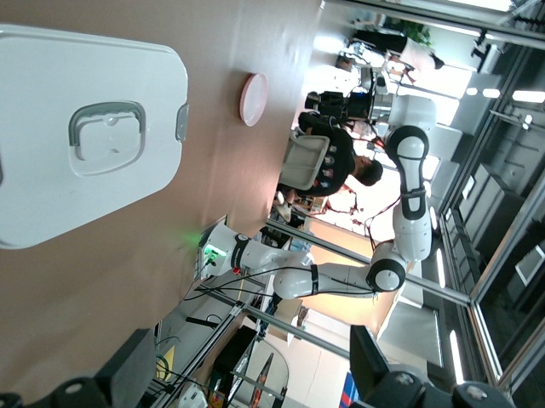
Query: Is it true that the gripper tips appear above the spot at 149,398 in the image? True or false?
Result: True.
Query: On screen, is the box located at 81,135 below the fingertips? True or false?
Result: False.
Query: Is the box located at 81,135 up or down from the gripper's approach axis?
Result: Go up.
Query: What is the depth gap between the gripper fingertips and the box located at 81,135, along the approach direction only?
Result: Something like 24.3 cm.
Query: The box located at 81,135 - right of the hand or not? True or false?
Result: False.
